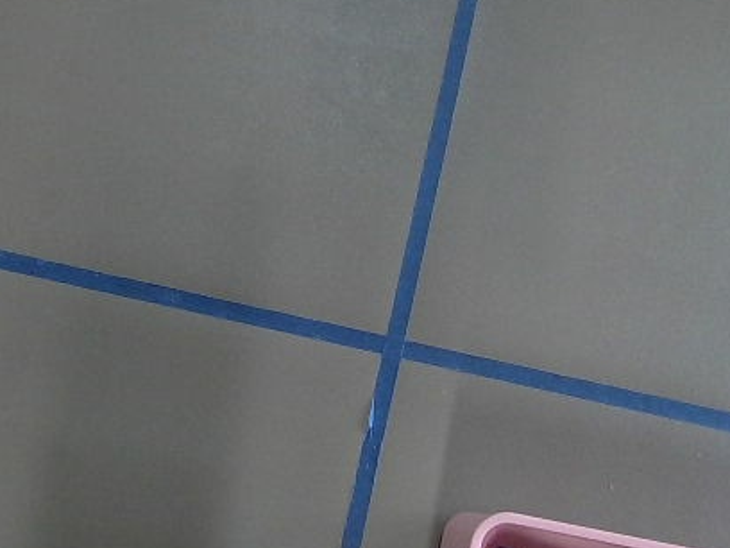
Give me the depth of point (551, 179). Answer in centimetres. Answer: Approximately 46.1 cm.
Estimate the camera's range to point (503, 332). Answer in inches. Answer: Approximately 17.4 in.
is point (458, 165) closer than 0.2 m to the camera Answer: No.
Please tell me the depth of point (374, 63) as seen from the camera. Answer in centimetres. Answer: Approximately 46.4 cm.
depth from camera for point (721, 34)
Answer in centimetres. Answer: Approximately 48.6 cm.
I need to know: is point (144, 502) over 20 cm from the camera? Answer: Yes.
